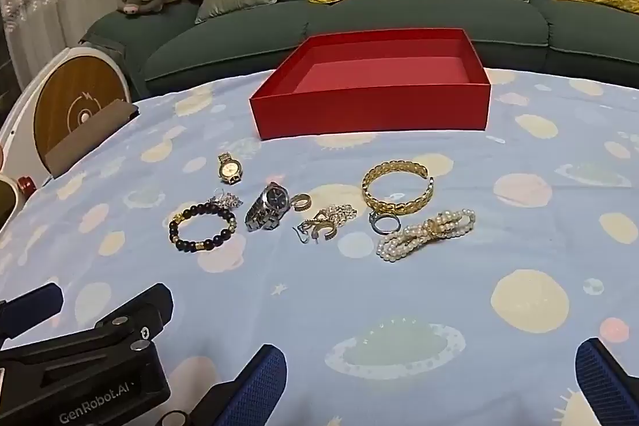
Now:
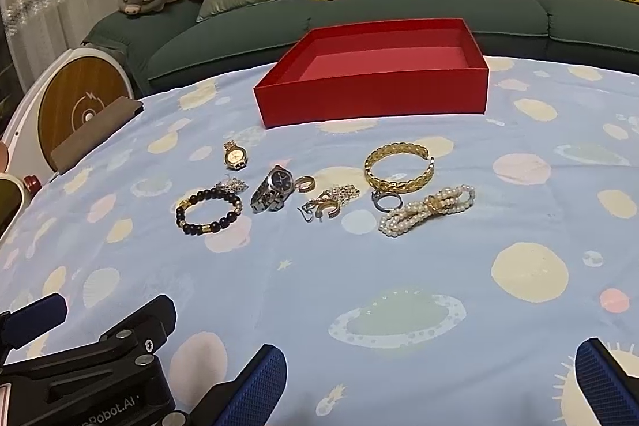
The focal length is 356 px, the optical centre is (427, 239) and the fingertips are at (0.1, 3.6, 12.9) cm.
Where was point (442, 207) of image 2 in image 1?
[441, 232]
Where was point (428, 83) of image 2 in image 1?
[432, 98]
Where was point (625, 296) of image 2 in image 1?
[625, 325]
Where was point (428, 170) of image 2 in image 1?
[427, 191]
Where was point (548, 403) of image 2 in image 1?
out of view
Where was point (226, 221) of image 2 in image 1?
[220, 238]
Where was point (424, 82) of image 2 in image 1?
[427, 96]
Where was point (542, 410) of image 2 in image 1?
out of view
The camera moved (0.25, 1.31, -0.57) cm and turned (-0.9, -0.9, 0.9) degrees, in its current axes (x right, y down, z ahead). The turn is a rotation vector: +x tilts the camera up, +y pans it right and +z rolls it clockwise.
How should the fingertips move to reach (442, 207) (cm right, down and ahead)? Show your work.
Same point in image 1: (441, 232)
Lens distortion: small
Corrected for the turn = (441, 232) rotated by (0.9, 0.9, -0.9) degrees = (446, 226)
Disparity in y = 226 - 207 = 19 px
Pixels from centre = 226 - 239 = -13 px
Depth = (focal length * move down - pixels from centre * move ahead) / disparity = (356 * 1.31 - (-13) * (-0.57)) / 19 = (466.36 - 7.41) / 19 = 458.95 / 19 = 24.2 cm
Right of the camera = (x - centre x) * depth / focal length = (442 - 427) * 24.2 / 356 = 1.0 cm
Down from the camera = (y - centre y) * depth / focal length = (207 - 239) * 24.2 / 356 = -2.2 cm
Offset = (right, down, depth) - fingertips = (1.0, -2.2, 24.2) - (0.1, 3.6, 12.9) = (0.9, -5.8, 11.3) cm
If I closed now, would that point be between the fingertips? no
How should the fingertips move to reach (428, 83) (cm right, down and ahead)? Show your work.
Same point in image 1: (432, 98)
Lens distortion: small
Corrected for the turn = (432, 98) rotated by (0.9, 0.9, -0.9) degrees = (435, 91)
Disparity in y = 91 - 83 = 8 px, too small to triangulate
Depth by eye ≈ 32.0 cm
Right of the camera ≈ 0.1 cm
Down from the camera ≈ -15.1 cm
Offset = (right, down, depth) - fingertips = (0.1, -15.1, 32.0) - (0.1, 3.6, 12.9) = (0.0, -18.7, 19.1) cm
If I closed now, would that point be between the fingertips? no
